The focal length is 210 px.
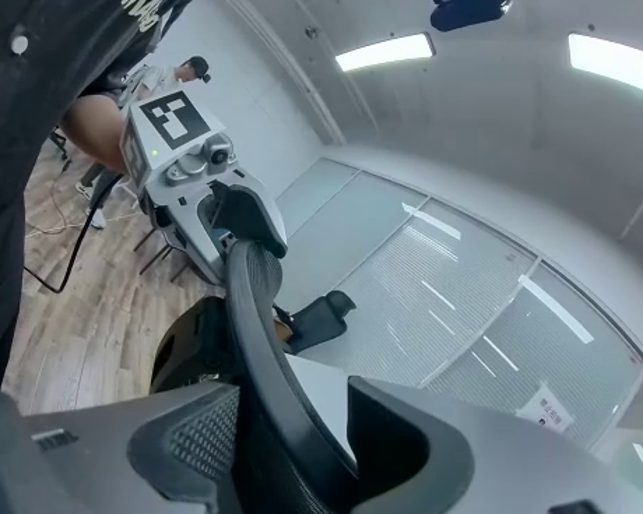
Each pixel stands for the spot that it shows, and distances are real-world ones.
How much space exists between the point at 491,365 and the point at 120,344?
210.8 centimetres

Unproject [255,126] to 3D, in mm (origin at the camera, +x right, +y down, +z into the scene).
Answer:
(-899, -1872, 2688)

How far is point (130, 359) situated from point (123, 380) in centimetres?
13.8

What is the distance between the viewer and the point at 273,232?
0.221m

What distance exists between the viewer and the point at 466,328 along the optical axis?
3.825 feet

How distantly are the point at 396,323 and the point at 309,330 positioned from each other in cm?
61.6

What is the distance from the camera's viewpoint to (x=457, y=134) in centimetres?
199.8

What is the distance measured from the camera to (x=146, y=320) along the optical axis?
105.6 centimetres

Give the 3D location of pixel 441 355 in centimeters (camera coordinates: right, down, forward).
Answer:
(76.4, 60.0, 116.4)

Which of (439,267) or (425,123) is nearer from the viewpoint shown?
(439,267)

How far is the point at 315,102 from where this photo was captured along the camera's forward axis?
264.7cm

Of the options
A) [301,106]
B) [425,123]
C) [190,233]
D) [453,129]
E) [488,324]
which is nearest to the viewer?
[190,233]

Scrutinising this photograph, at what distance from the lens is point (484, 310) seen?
3.800ft

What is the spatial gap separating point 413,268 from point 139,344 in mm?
1908

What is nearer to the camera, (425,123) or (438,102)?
(438,102)

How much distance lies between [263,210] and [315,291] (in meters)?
1.718

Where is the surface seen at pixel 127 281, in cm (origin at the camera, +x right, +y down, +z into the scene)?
(-135.4, 14.4, 113.1)

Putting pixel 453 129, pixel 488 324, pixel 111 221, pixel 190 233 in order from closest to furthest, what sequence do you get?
pixel 190 233, pixel 488 324, pixel 111 221, pixel 453 129

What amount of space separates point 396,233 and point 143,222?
8.058 feet

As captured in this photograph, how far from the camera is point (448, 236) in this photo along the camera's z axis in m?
1.541

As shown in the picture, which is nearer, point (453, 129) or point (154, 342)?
point (154, 342)

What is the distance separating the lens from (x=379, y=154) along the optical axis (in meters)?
2.493

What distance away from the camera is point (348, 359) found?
4.688 ft
